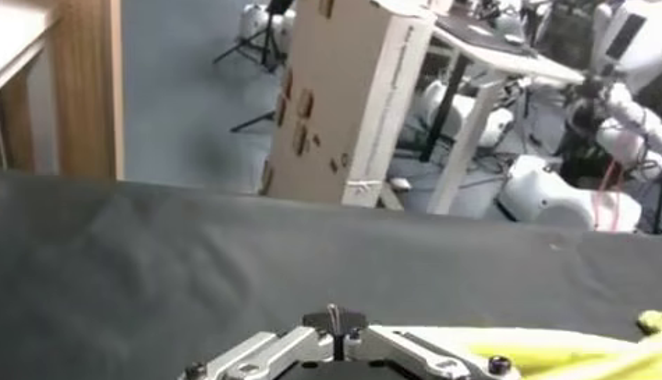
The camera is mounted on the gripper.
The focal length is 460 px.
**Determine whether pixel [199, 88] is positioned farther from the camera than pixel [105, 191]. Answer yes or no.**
Yes.

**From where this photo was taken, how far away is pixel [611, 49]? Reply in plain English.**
The depth of pixel [611, 49] is 1.836 meters.

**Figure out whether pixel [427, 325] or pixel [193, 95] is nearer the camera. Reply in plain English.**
Pixel [193, 95] and pixel [427, 325] differ in depth, and the closer of them is pixel [427, 325].

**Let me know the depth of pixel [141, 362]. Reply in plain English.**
The depth of pixel [141, 362] is 0.261 meters.

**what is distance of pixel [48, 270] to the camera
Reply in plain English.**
From the viewpoint of this photo, pixel [48, 270] is 0.299 meters away.

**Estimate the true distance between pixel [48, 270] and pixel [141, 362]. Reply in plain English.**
Pixel [141, 362] lies at a distance from pixel [48, 270] of about 0.100 meters.

